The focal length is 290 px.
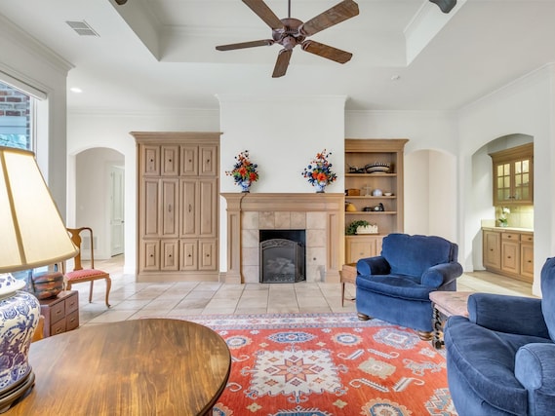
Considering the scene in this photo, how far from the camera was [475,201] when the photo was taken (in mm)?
5402

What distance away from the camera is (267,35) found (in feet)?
11.9

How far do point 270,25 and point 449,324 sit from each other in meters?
2.63

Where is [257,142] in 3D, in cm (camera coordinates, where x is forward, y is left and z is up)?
(490, 32, 110)

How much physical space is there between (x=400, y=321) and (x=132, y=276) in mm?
4666

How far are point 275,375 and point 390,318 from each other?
4.28 ft

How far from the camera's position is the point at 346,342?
8.57 feet

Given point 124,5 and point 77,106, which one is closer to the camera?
point 124,5

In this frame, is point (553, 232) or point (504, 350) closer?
point (504, 350)

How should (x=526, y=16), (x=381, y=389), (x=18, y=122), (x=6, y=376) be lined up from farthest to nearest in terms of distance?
(x=18, y=122) > (x=526, y=16) > (x=381, y=389) > (x=6, y=376)

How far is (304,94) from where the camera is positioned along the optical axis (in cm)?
469

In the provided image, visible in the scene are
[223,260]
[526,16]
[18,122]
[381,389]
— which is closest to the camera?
[381,389]

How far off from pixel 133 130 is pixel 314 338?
16.3 feet

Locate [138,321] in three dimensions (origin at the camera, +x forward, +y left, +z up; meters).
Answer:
(1.53, 0.72, -0.58)

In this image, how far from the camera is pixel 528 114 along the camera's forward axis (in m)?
4.02

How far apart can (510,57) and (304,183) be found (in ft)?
10.4

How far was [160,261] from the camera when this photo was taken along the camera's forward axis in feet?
16.7

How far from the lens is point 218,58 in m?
3.75

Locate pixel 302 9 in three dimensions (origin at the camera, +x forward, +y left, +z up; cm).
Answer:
(329, -29, 226)

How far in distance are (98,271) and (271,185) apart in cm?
270

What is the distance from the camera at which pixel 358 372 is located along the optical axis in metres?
2.13

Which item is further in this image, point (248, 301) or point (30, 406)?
point (248, 301)

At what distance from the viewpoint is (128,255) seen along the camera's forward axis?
555 centimetres
